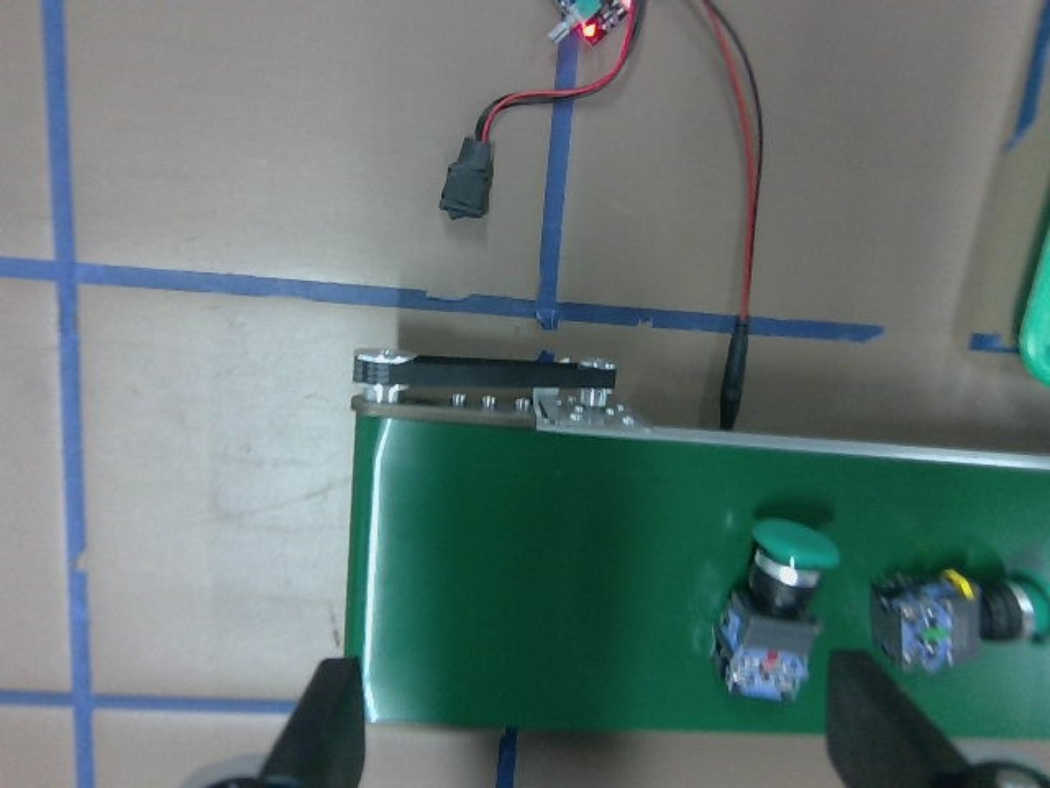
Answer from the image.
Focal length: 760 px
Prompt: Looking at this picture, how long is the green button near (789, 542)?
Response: ~4.1 cm.

